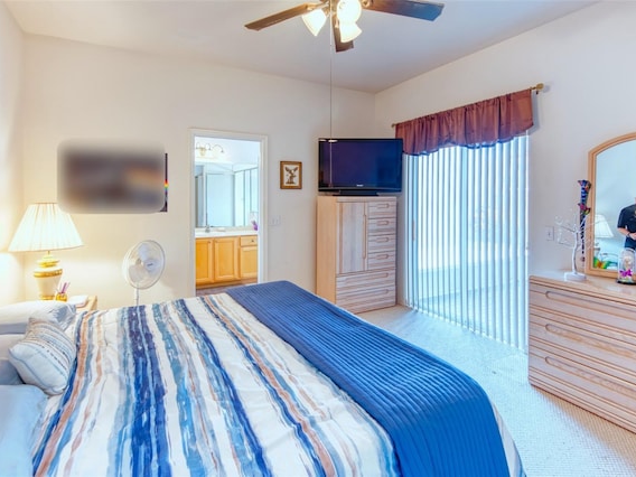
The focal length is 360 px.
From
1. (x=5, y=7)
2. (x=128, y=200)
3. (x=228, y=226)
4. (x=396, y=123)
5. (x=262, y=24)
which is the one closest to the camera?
(x=262, y=24)

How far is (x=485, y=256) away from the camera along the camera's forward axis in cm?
333

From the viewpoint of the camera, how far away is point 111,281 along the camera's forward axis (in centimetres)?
335

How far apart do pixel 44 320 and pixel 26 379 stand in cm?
41

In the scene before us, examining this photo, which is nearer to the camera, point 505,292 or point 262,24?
point 262,24

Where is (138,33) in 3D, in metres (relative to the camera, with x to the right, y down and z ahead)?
(-1.46, -1.67, 2.95)

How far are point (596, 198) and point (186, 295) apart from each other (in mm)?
3582

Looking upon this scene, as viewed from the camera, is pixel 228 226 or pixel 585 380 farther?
pixel 228 226

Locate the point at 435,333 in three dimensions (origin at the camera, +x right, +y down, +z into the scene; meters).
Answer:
(1.13, 0.92, 3.49)

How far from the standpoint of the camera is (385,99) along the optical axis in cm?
447

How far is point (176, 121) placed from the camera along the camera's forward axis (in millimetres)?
3519

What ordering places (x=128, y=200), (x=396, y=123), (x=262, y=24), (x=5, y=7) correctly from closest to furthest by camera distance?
1. (x=262, y=24)
2. (x=5, y=7)
3. (x=128, y=200)
4. (x=396, y=123)

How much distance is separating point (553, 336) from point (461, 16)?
2.35 meters

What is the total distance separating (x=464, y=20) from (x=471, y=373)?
2.66m

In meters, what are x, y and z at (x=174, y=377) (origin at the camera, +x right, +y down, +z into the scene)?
(-0.54, 0.52, 1.35)

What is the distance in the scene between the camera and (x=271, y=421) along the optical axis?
107 cm

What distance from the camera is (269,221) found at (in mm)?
4021

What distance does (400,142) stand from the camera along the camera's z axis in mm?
4116

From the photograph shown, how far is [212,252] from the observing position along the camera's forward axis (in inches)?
209

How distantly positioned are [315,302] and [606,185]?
215 cm

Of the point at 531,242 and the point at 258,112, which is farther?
the point at 258,112

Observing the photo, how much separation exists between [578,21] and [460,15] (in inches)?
33.0

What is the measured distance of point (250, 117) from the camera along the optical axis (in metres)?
3.87
